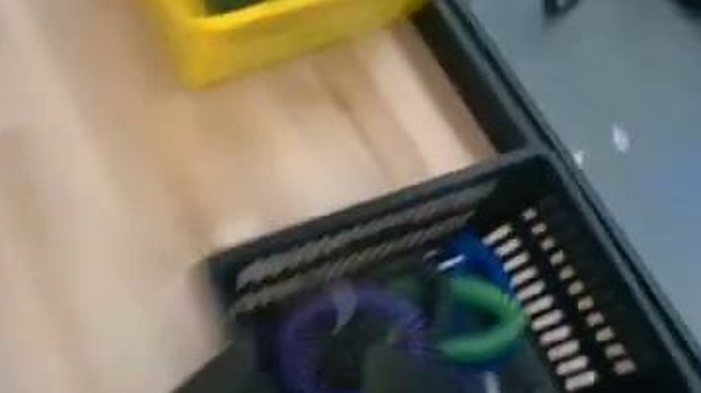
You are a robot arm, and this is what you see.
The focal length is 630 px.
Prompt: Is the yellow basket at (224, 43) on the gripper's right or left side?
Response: left

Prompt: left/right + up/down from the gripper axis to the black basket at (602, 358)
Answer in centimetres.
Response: right by 12.4, down by 6.9

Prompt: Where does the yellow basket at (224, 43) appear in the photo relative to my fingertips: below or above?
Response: above

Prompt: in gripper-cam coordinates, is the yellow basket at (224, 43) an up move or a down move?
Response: up

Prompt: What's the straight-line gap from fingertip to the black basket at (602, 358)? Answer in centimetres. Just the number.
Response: 18.8

